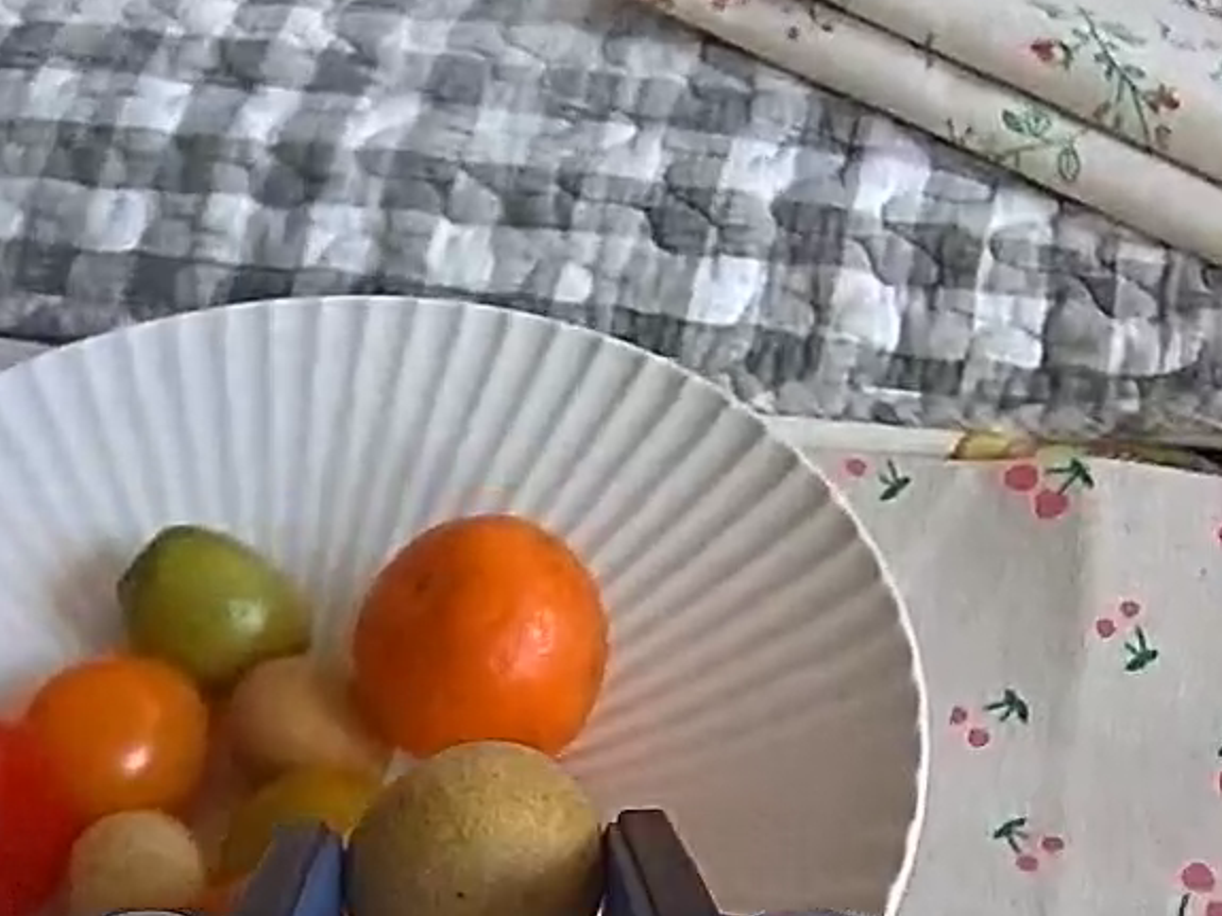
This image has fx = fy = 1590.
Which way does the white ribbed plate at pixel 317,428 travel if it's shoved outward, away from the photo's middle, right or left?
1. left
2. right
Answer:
1.
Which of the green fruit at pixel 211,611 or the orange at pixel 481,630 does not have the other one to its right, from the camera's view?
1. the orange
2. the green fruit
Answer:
1.
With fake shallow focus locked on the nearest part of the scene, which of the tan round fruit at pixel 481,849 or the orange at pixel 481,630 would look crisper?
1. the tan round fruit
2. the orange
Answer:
1.
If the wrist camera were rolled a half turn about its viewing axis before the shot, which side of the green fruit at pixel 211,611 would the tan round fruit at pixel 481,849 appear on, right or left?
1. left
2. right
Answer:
1.
